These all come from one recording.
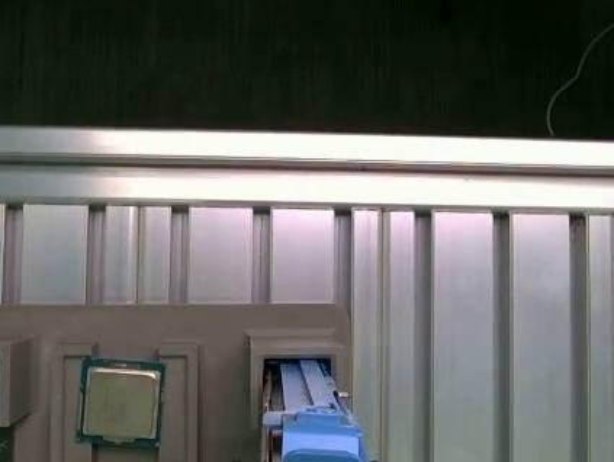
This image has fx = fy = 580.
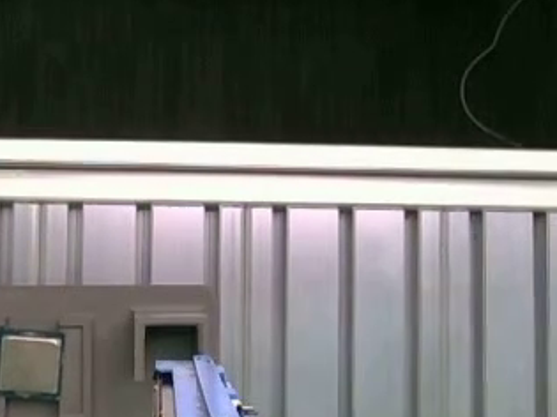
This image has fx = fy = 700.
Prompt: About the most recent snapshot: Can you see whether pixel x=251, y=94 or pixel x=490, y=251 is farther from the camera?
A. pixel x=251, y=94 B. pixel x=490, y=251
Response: A

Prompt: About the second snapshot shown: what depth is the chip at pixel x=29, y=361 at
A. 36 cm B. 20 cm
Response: A

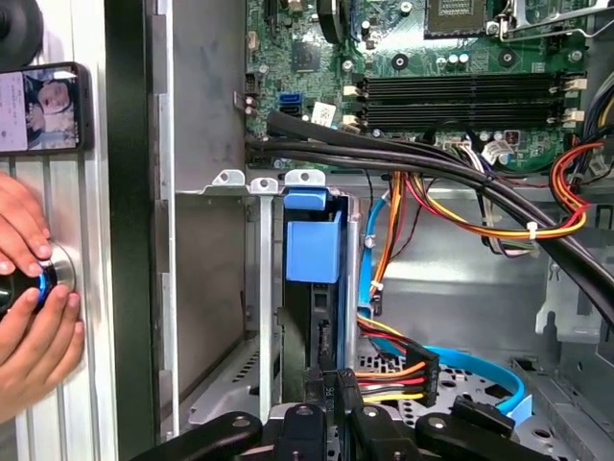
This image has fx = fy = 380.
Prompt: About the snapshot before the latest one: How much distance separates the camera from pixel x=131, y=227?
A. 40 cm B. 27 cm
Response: A

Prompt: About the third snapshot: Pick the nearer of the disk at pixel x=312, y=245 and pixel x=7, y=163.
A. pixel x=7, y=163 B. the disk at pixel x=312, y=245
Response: B

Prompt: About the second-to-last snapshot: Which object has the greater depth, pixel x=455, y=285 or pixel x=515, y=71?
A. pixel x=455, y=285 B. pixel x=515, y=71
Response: B

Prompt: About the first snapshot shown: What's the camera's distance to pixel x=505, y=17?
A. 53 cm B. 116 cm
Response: B

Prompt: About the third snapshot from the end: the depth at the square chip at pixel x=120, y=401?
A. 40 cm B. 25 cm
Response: B

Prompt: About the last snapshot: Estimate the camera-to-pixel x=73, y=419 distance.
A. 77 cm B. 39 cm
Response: B

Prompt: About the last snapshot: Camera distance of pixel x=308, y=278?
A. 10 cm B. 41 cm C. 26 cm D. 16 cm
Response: D

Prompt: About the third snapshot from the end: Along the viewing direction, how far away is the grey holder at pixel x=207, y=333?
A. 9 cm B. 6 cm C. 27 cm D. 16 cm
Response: C

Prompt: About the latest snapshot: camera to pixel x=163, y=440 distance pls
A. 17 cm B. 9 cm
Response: A

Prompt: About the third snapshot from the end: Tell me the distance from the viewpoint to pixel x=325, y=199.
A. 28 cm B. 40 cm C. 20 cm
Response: A

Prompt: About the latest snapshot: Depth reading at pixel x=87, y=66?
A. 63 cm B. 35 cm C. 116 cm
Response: B

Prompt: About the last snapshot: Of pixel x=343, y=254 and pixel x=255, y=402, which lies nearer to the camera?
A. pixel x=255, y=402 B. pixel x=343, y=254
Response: B

